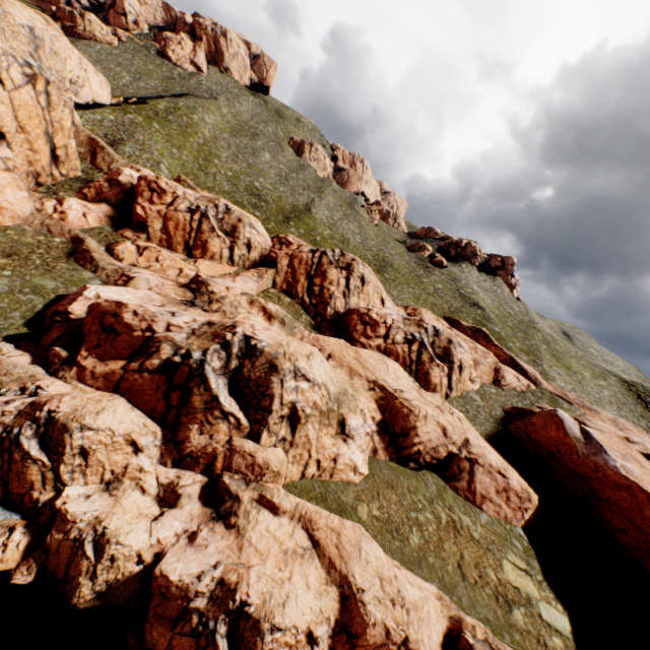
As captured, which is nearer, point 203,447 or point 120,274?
point 203,447

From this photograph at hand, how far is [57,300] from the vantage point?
83.1 ft

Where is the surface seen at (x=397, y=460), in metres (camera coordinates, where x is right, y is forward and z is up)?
(5.73, 25.64, -10.70)

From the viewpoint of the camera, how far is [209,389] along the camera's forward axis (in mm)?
18656

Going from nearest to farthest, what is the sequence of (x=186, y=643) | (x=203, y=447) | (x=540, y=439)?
(x=186, y=643) < (x=203, y=447) < (x=540, y=439)

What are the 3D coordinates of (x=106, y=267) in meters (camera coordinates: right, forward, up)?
(-20.43, 30.34, 5.36)

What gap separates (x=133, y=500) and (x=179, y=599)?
5211 millimetres

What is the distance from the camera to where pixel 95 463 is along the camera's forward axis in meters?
15.9

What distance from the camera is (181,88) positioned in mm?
79125

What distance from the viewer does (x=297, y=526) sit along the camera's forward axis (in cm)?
1742

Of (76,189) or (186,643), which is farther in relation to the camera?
(76,189)

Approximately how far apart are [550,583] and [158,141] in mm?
75141

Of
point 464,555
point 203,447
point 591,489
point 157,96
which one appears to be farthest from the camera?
point 157,96

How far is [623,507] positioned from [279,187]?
74.4 metres

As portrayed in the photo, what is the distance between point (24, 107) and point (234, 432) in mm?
38936

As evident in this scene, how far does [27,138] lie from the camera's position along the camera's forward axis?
3353 cm

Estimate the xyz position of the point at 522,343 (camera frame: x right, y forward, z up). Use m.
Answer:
(37.29, 61.34, -3.55)

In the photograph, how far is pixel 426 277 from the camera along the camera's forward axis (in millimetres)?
71375

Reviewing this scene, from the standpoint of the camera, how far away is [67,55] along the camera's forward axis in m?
47.3

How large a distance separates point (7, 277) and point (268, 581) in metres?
28.9

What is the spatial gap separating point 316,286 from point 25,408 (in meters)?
30.5

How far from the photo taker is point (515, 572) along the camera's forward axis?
869 inches
